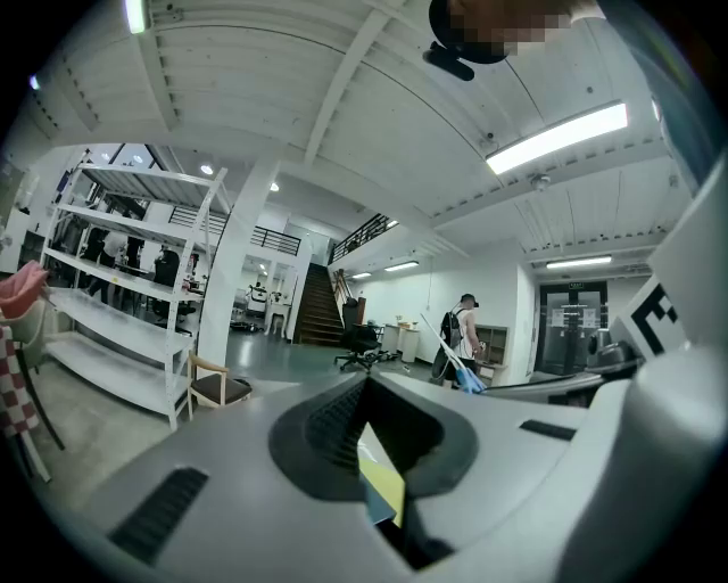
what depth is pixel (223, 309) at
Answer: 4.3 feet
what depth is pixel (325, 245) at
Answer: 19.7 feet
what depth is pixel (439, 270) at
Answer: 11.8 feet
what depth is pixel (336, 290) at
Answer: 15.7 feet
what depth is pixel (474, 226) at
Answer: 7.8 feet
